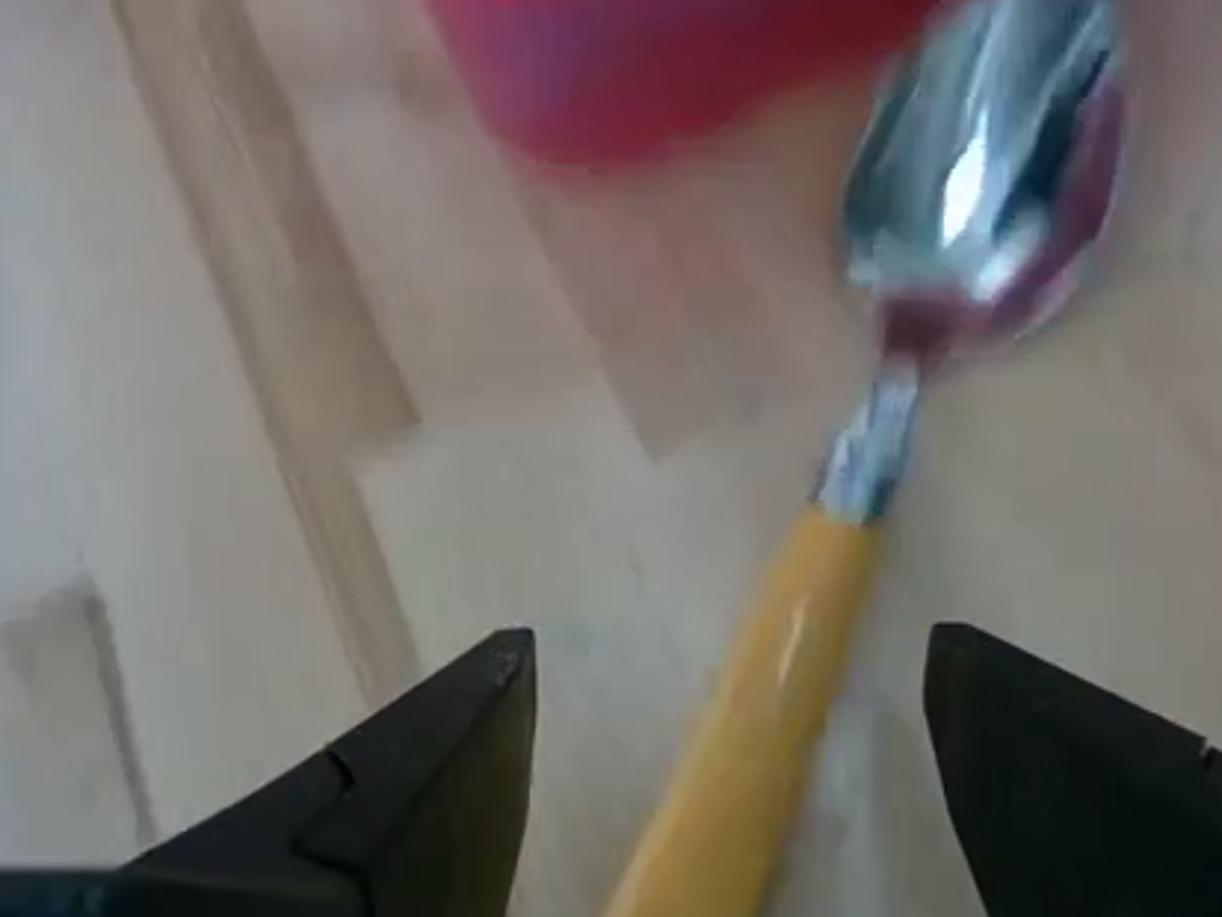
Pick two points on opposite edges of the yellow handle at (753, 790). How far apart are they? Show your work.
Actual span ≈ 1.6 cm
Opposite edges: (686, 760), (796, 809)
Span in the image = sqrt((796 - 686)^2 + (809 - 760)^2) = 120 px
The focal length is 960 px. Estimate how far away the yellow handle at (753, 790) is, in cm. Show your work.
Distance = focal length * actual span / span in the image = 960 * 1.6 / 120 = 12.8 cm
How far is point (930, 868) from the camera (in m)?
0.126
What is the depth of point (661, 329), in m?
0.160
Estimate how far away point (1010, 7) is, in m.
0.141
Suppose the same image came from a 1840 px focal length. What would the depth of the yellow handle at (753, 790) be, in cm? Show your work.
Distance = focal length * actual span / span in the image = 1840 * 1.6 / 120 = 24.5 cm
